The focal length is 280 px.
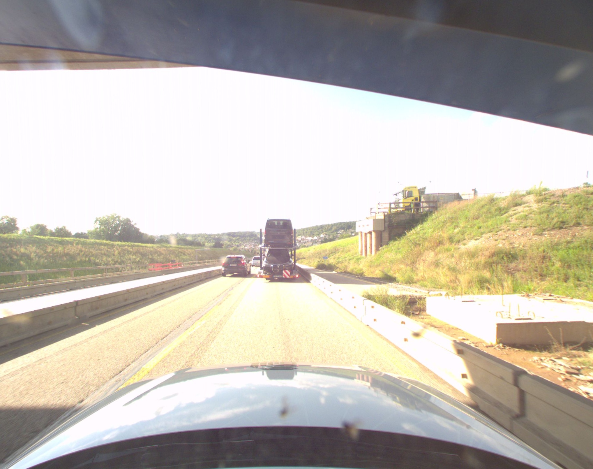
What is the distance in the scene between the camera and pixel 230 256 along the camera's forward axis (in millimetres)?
20240

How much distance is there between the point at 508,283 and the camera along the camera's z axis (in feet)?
41.7

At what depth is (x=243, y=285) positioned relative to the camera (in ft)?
47.2

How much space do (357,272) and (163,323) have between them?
19250 millimetres

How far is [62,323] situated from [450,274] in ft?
46.5

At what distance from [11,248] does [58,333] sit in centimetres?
6265

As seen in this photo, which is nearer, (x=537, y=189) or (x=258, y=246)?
(x=258, y=246)

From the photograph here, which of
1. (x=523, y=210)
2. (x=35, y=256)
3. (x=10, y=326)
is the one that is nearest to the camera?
(x=10, y=326)

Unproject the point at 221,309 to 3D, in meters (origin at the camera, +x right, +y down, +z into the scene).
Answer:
(-2.19, 2.13, 7.86)

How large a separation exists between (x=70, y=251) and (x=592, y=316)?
7911 cm

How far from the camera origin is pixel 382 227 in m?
31.1

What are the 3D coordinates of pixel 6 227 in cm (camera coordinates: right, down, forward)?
(-6585, -172, 5810)

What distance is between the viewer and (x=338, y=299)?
898cm

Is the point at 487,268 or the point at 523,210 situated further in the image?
the point at 523,210

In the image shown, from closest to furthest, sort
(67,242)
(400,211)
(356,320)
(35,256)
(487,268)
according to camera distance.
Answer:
(356,320)
(487,268)
(400,211)
(35,256)
(67,242)

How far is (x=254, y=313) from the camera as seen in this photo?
7.21 metres

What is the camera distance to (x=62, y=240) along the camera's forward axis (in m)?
63.3

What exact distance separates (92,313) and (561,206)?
74.2 ft

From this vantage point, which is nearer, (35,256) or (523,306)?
(523,306)

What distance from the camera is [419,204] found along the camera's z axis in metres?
33.4

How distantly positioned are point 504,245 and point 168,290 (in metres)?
17.1

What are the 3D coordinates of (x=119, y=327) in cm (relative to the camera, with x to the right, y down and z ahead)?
(-392, 201, 574)

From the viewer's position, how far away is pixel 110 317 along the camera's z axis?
673 centimetres
